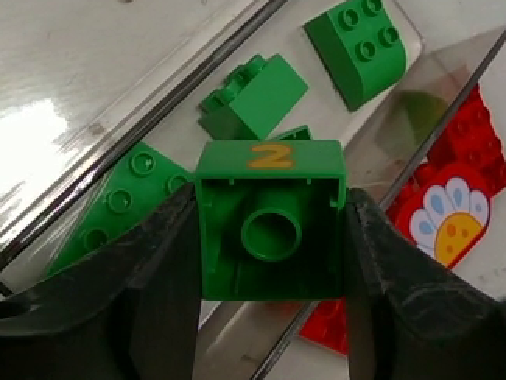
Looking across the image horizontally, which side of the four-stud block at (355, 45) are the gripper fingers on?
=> left
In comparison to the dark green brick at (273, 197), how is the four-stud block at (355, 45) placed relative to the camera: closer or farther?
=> farther
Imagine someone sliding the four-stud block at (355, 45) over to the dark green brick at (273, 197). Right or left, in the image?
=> left
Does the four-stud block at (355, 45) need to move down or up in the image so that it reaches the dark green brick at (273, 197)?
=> down
